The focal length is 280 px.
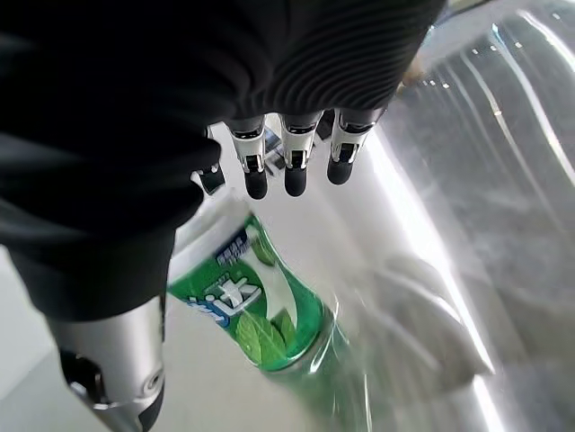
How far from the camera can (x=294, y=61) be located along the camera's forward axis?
6.1cm

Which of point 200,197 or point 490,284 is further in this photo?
point 490,284

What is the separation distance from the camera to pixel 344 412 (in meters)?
0.16

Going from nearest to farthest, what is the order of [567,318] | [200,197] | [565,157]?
1. [200,197]
2. [567,318]
3. [565,157]

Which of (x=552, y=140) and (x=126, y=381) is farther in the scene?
(x=552, y=140)

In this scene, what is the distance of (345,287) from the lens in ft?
0.65

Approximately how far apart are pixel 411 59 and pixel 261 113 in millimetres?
42

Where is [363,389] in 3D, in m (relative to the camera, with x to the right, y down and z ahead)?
(0.054, 0.092, 0.167)

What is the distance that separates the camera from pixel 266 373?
175mm

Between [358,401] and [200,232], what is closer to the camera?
[200,232]

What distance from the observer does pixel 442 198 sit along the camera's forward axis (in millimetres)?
212

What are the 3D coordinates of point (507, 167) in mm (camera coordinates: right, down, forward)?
(167, -45, 202)

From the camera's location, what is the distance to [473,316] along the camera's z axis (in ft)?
0.56

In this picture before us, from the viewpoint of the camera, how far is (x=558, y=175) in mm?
181

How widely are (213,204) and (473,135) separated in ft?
0.74

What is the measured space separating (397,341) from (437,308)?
3.3cm

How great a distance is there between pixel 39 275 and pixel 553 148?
0.28m

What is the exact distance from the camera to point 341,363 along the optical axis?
173 millimetres

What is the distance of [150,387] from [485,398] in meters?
0.17

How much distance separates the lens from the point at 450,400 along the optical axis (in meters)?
0.16

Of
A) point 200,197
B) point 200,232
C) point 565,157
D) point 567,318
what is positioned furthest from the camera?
point 565,157

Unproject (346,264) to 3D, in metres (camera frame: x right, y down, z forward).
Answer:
(0.054, 0.024, 0.206)

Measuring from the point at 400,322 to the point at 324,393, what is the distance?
0.207 ft
